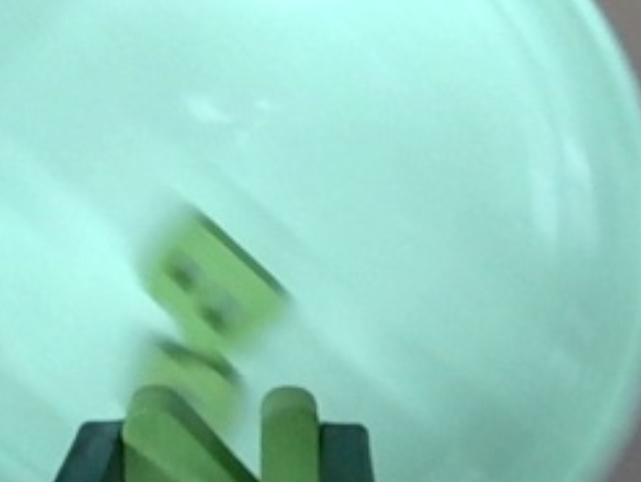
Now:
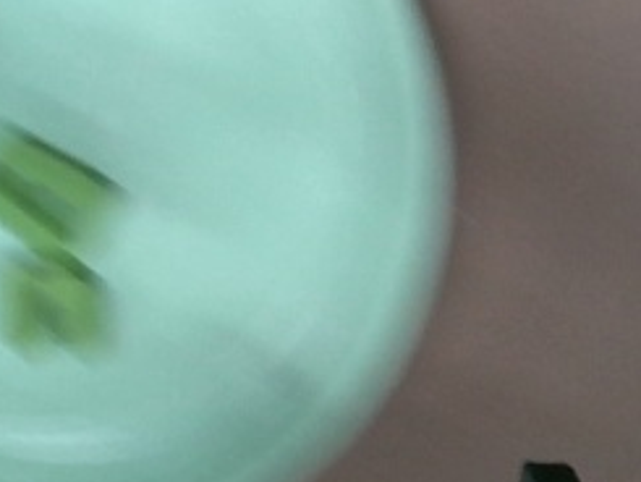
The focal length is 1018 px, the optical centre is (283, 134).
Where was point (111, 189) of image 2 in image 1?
[283, 299]
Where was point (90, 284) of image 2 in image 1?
[230, 381]
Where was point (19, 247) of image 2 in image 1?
[169, 328]
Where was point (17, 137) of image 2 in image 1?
[203, 224]
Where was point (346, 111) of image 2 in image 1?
[549, 285]
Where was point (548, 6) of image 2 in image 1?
out of view
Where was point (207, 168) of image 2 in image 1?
[386, 301]
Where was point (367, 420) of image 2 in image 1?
out of view
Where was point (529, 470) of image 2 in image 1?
on the gripper
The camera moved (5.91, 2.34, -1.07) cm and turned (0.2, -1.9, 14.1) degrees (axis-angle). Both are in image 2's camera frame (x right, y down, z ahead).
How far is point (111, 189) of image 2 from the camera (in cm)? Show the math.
Same point in image 1: (283, 299)
Lens distortion: small
Without the rotation = (283, 299) rotated by (-0.2, 1.9, -14.1) degrees = (357, 294)
Parallax in x = 357 - 111 = 246 px
Pixels from centre = 357 - 283 = 74 px
Depth = (focal length * move right - pixels from centre * move ahead) / parallax = (1018 * 5.91 - 74 * (-1.07)) / 246 = (6016.38 - (-79.18)) / 246 = 6095.56 / 246 = 24.8 cm
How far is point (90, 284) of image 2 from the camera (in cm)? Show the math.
Same point in image 1: (230, 381)
Lens distortion: small
Without the rotation = (230, 381) rotated by (-0.2, 1.9, -14.1) degrees = (326, 386)
Parallax in x = 326 - 90 = 236 px
Pixels from centre = 326 - 283 = 43 px
Depth = (focal length * move right - pixels from centre * move ahead) / parallax = (1018 * 5.91 - 43 * (-1.07)) / 236 = (6016.38 - (-46.01)) / 236 = 6062.39 / 236 = 25.7 cm
